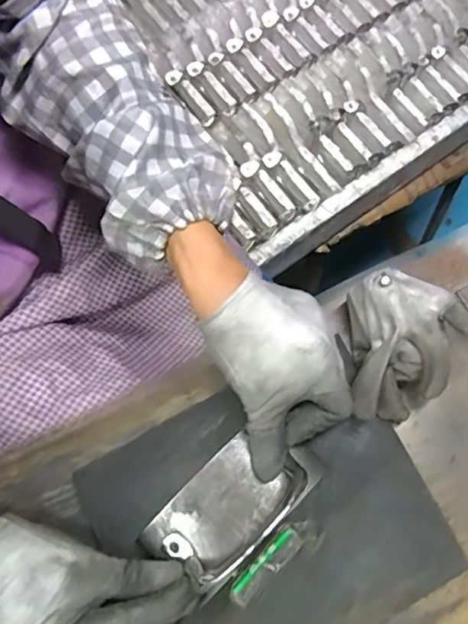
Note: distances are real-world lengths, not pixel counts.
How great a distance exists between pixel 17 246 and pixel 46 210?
39mm

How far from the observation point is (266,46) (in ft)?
2.64

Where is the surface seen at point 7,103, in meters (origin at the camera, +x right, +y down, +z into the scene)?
(-0.151, -0.140, 0.382)

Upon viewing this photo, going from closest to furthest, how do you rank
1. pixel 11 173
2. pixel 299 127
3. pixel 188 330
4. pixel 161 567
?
pixel 161 567, pixel 11 173, pixel 188 330, pixel 299 127

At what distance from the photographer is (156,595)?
1.028ft

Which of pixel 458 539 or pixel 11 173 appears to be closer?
pixel 458 539

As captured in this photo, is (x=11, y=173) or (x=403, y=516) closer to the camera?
(x=403, y=516)

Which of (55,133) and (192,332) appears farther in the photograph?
(192,332)

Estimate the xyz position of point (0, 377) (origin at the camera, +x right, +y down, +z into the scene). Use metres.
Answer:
(-0.181, 0.052, 0.444)

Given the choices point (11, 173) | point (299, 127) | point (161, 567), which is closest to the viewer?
point (161, 567)

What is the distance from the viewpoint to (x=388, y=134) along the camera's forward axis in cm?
75.3

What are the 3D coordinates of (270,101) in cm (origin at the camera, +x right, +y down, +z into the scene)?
(5.1, -28.8, 74.4)

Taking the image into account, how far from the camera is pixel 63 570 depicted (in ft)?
1.01

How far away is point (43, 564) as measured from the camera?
312mm

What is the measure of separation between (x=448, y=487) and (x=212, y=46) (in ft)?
2.23

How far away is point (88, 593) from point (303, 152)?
1.987ft

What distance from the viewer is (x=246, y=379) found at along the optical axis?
327 millimetres

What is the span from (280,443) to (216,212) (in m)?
0.15

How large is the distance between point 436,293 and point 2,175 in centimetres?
33.8

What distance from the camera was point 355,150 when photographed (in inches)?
29.50

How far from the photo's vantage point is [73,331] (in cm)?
48.5

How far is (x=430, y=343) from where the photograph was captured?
0.34 meters
